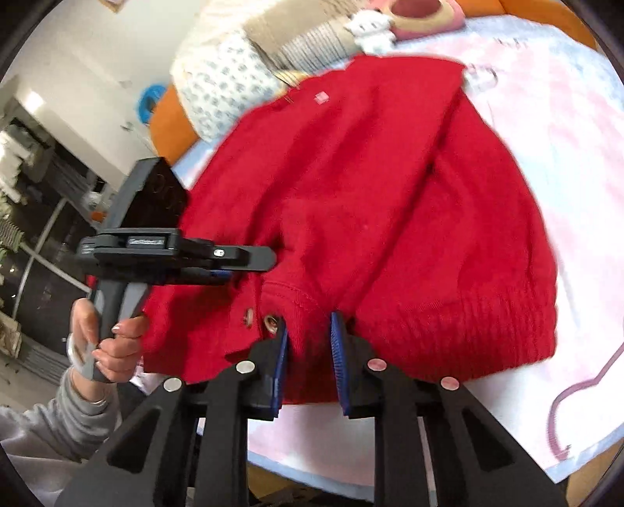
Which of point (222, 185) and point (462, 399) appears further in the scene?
point (222, 185)

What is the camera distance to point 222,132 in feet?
2.60

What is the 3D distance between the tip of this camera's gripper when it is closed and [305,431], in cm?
10.0

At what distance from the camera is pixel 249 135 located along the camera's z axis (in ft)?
1.38

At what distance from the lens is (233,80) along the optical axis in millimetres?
643

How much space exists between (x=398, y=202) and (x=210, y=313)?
0.18 metres

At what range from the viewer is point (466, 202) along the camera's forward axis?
5.40 inches

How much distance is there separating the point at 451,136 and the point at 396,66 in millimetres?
205

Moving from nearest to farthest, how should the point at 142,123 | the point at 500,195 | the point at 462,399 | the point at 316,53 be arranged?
the point at 462,399, the point at 500,195, the point at 316,53, the point at 142,123

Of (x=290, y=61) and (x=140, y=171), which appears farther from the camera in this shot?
(x=290, y=61)

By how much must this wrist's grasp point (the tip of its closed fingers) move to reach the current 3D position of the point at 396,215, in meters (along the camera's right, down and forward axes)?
(0.060, -0.069, 0.034)

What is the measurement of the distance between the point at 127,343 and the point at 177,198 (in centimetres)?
12.7

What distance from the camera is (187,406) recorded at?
6.2 centimetres

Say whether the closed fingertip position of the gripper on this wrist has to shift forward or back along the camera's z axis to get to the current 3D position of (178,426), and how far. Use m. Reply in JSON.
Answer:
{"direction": "back", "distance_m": 0.078}

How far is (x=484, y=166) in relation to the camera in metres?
0.14

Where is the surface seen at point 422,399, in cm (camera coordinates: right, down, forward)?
(3.7, 4.6, 6.4)

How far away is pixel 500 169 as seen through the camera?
0.432 ft

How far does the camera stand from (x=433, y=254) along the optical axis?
5.64 inches

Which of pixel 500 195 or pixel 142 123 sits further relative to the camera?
pixel 142 123

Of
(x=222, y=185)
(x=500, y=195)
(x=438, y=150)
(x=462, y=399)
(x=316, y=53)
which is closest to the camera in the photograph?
(x=462, y=399)

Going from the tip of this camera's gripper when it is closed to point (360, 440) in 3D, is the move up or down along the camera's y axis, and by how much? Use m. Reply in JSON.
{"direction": "down", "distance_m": 0.090}

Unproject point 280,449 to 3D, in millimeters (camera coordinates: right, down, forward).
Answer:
(-25, 156, 154)

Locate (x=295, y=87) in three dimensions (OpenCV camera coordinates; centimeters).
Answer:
(-3.4, -38.9, 44.0)

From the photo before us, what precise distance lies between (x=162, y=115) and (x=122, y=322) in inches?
52.19

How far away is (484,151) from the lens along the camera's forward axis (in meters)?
0.14

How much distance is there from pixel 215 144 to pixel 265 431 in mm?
920
